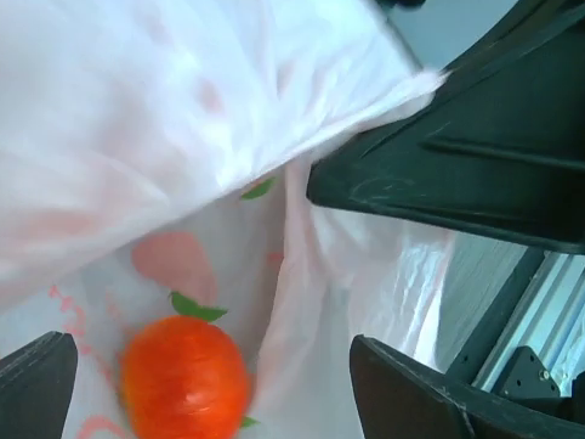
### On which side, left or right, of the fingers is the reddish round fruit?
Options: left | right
left

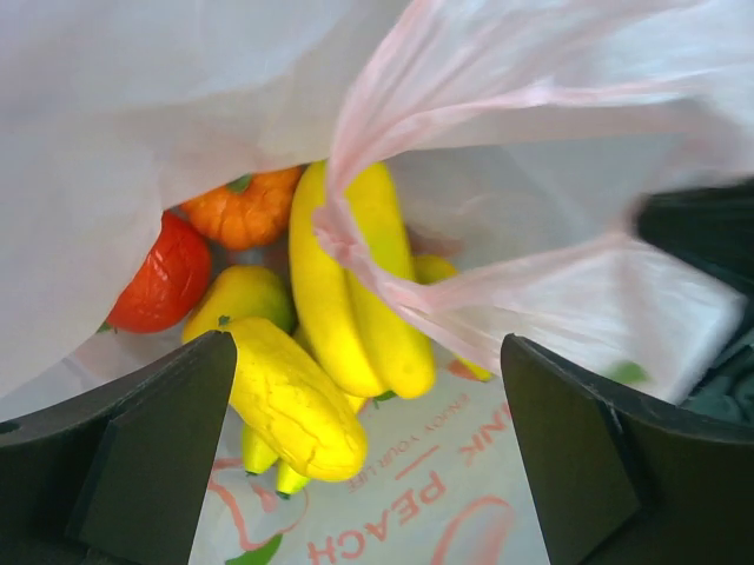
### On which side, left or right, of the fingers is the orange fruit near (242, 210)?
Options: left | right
left

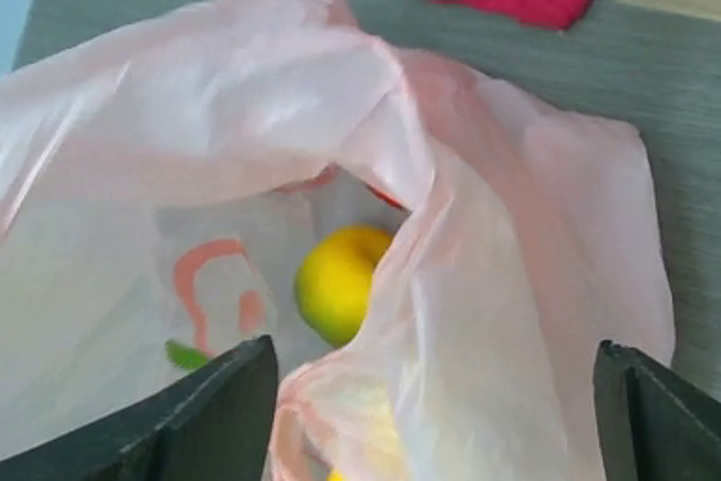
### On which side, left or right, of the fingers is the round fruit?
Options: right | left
left

